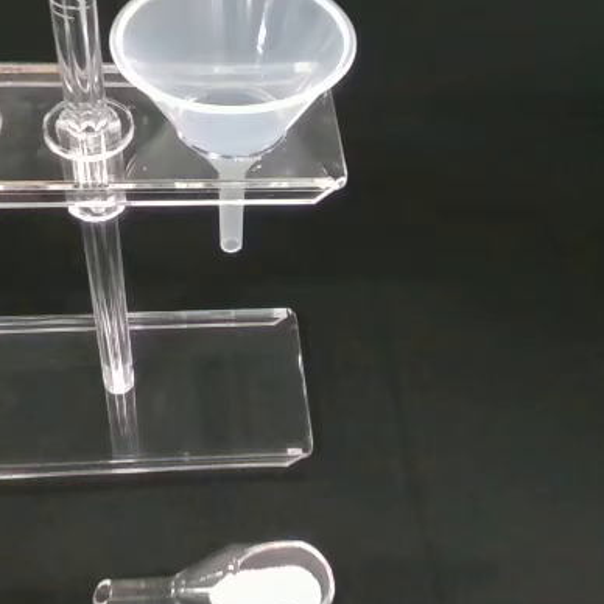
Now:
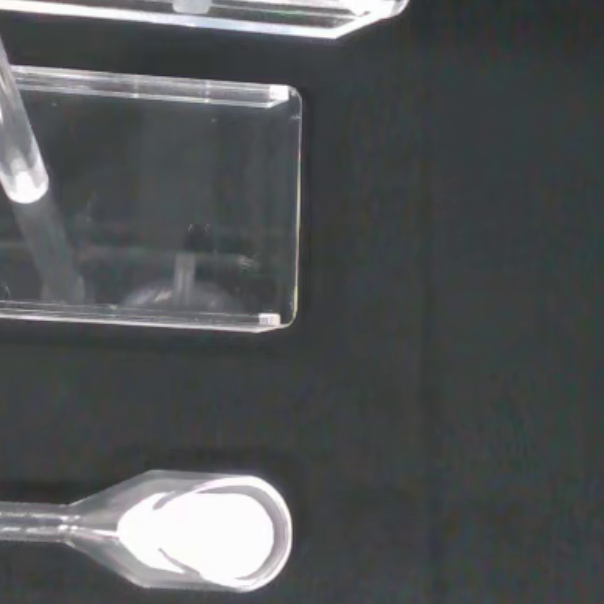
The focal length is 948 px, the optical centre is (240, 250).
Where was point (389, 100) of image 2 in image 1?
[353, 312]
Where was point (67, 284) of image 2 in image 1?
[151, 446]
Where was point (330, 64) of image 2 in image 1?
[311, 295]
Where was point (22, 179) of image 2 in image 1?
[118, 376]
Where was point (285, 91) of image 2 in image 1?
[285, 311]
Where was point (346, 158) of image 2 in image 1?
[330, 349]
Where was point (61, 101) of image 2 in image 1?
[136, 334]
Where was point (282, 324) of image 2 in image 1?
[304, 454]
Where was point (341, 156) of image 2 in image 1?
[327, 348]
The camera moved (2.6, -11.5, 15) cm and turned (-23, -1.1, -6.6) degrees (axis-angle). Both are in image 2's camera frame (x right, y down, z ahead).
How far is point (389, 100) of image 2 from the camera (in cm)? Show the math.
Same point in image 1: (353, 312)
Lens distortion: small
Corrected for the turn = (353, 312) rotated by (23, 1.1, 6.6) degrees = (393, -66)
Disparity in y = -66 - 100 = -166 px
Pixels from centre = -66 - 250 = -316 px
Depth = (focal length * move down - pixels from centre * move ahead) / disparity = (948 * (-11.5) - (-316) * 15) / (-166) = (-10902 - (-4740)) / (-166) = -6162 / (-166) = 37.1 cm
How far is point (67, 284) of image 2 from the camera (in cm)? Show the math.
Same point in image 1: (151, 446)
Lens distortion: small
Corrected for the turn = (151, 446) rotated by (23, 1.1, 6.6) degrees = (170, 51)
Disparity in y = 51 - 284 = -233 px
Pixels from centre = 51 - 250 = -199 px
Depth = (focal length * move down - pixels from centre * move ahead) / disparity = (948 * (-11.5) - (-199) * 15) / (-233) = (-10902 - (-2985)) / (-233) = -7917 / (-233) = 34.0 cm
